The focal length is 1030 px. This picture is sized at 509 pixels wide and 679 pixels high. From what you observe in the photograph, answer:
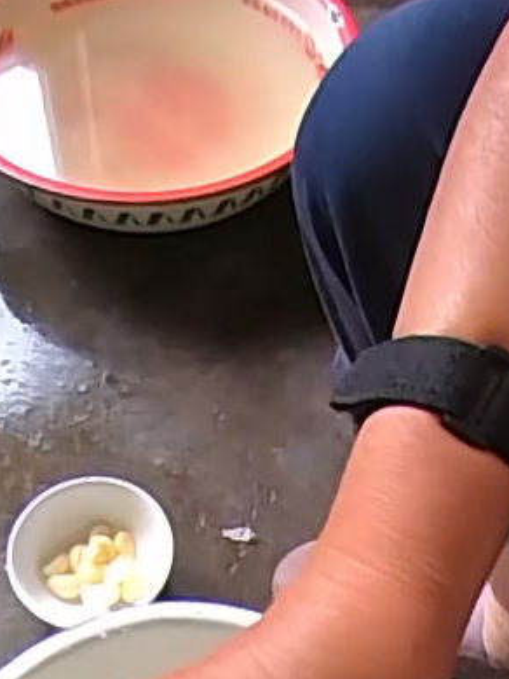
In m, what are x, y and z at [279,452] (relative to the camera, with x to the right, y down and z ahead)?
(0.019, 0.085, 0.772)

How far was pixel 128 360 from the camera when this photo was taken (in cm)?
82.1

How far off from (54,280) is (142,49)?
0.262m

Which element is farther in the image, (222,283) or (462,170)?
(222,283)

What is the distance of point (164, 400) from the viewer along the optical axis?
79.7 cm

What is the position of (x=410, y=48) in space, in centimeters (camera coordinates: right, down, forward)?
(5.4, -10.2, 36.8)

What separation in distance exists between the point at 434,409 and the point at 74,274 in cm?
64.2

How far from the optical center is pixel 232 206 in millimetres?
848

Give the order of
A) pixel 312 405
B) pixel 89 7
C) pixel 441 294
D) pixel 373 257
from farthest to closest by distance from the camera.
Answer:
pixel 89 7
pixel 312 405
pixel 373 257
pixel 441 294

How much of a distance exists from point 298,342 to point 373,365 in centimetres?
53.7

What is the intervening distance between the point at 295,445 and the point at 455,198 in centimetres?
48.9

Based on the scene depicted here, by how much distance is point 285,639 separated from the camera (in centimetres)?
24.0

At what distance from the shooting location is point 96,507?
70.2cm

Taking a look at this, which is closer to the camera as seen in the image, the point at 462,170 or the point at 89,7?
the point at 462,170

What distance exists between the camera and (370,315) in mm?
403

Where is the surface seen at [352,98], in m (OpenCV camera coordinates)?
(0.036, -0.088, 0.383)

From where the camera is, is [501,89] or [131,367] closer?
[501,89]

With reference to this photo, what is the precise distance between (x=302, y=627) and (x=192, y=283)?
634 mm

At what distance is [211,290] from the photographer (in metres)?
0.861

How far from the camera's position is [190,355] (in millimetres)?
827

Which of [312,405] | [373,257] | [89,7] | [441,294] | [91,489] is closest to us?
[441,294]

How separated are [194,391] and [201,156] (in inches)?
8.86

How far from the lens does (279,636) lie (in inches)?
9.52
